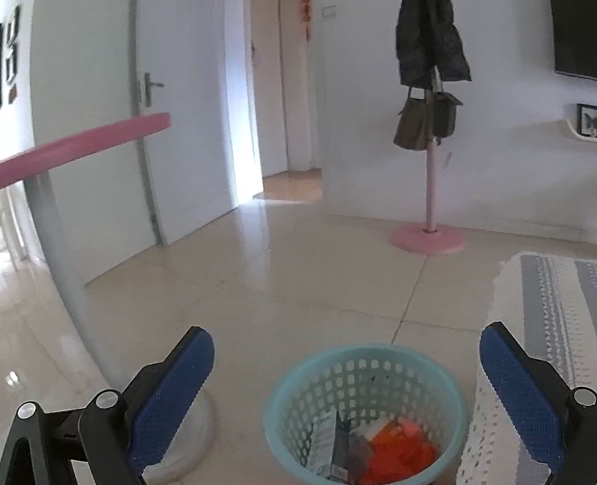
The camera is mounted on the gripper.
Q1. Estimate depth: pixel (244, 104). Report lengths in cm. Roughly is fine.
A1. ~249 cm

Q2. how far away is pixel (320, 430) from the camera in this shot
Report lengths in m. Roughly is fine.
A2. ~0.48 m

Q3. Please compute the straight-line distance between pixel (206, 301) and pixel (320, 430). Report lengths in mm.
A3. ~943 mm

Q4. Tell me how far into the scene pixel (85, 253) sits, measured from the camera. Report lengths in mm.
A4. ~1534 mm

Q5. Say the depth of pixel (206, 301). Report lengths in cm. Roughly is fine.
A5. ~133 cm

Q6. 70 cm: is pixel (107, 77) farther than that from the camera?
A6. yes

